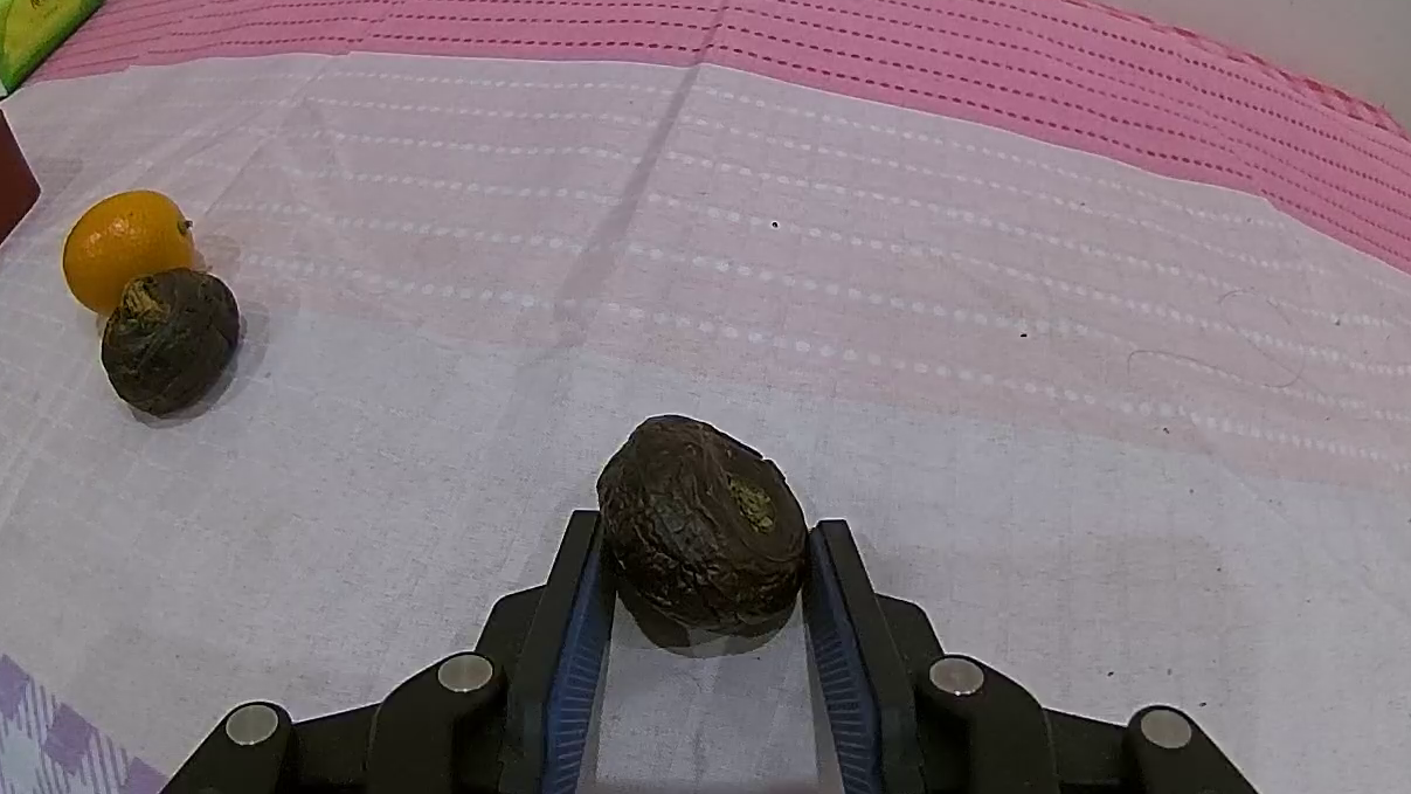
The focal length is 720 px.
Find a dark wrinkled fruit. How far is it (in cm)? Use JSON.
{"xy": [700, 524], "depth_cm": 10.6}
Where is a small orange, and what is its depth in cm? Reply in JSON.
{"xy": [136, 234], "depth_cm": 13.8}
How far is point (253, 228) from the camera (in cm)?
18.3
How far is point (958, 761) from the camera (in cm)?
6.6
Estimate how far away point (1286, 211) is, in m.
0.22
